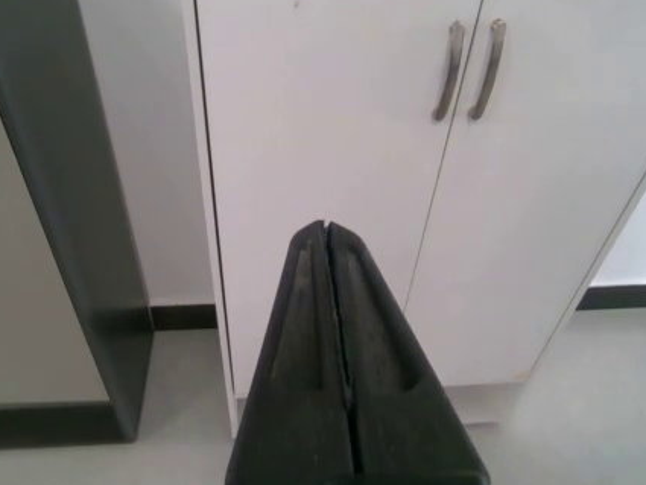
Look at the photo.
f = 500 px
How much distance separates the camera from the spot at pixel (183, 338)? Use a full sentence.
From the lens, the spot at pixel (183, 338) is about 101 centimetres away.
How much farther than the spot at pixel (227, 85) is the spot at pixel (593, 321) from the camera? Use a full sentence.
In this image, the spot at pixel (593, 321) is behind the spot at pixel (227, 85) by roughly 69 centimetres.
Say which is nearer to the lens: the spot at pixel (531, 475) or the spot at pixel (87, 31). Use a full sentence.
Of the spot at pixel (531, 475) and the spot at pixel (87, 31), the camera is closer to the spot at pixel (87, 31).
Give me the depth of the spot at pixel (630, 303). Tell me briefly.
The spot at pixel (630, 303) sits 119 centimetres from the camera.
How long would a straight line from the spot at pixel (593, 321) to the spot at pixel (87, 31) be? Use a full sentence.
The direct distance between the spot at pixel (593, 321) and the spot at pixel (87, 31) works out to 111 centimetres.
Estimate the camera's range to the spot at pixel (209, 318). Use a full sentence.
The picture puts the spot at pixel (209, 318) at a depth of 104 centimetres.
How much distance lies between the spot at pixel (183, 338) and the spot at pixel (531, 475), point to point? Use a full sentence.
The distance of the spot at pixel (183, 338) from the spot at pixel (531, 475) is about 69 centimetres.
